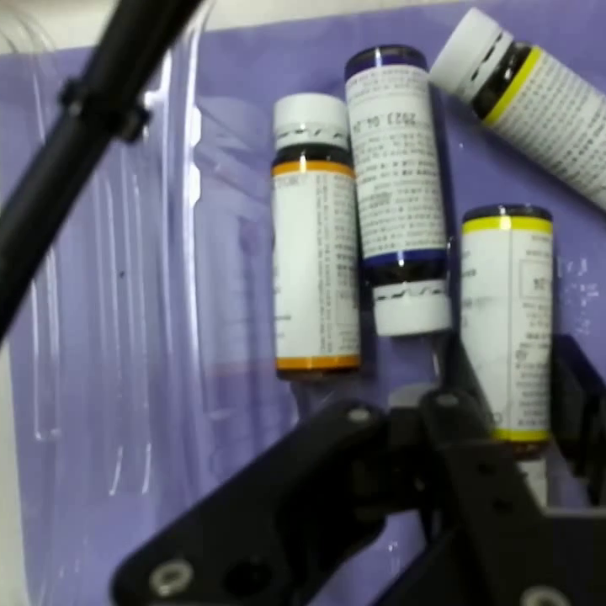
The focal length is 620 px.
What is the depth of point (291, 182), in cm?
17.6
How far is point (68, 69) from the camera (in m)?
0.199
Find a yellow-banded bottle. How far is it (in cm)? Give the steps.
Position in the image: (507, 310)
Opposite edges: (466, 354), (550, 355)
Apparent span = sqrt((550 - 466)^2 + (355 - 354)^2) = 84 px
Real span: about 2.2 cm
Depth = focal length * real span / apparent span = 620 * 2.2 / 84 = 16.2 cm
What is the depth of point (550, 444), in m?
0.175
